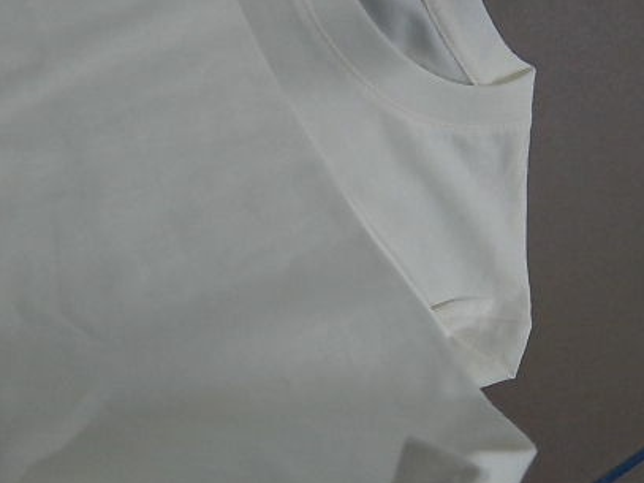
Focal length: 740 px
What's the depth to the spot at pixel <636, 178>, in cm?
41.4

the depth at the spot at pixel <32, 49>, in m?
0.284

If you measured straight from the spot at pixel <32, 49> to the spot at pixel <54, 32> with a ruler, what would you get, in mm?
10

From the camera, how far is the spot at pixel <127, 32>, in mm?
295

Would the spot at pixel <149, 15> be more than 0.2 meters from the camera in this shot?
Yes

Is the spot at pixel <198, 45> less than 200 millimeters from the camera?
No

